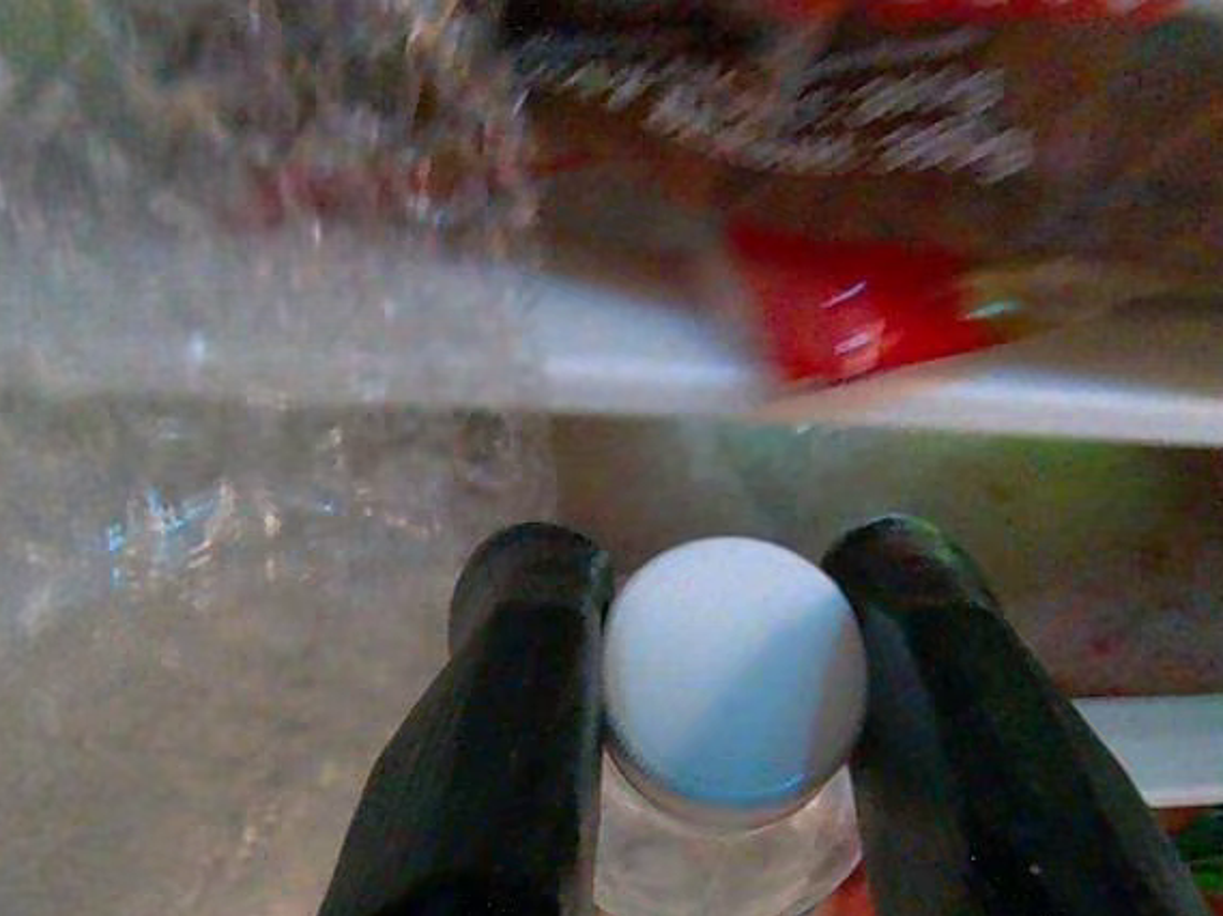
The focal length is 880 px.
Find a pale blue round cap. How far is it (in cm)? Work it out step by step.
Pixel: (734, 671)
Edge pixels: (735, 538), (735, 822)
Size in pixels = 822 - 538 = 284 px
Physical size ≈ 2.7 cm
Depth = focal length * physical size / size in pixels = 880 * 2.7 / 284 = 8.4 cm
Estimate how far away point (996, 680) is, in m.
0.068
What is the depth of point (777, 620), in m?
0.084
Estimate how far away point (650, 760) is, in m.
0.077
